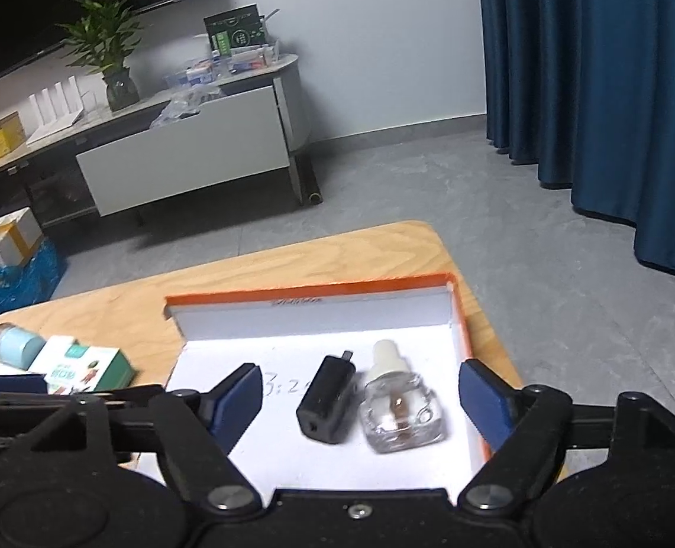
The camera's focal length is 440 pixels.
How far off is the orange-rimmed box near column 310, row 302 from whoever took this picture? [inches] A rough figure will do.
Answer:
13 inches
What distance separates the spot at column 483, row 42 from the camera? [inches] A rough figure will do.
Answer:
58 inches
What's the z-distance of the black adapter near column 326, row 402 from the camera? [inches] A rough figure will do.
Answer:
10 inches
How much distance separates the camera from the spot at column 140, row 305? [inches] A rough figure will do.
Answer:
17 inches
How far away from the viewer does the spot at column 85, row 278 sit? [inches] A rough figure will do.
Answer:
50 inches
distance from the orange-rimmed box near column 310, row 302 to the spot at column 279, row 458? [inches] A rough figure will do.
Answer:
5 inches
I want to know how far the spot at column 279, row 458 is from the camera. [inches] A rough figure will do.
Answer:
10 inches
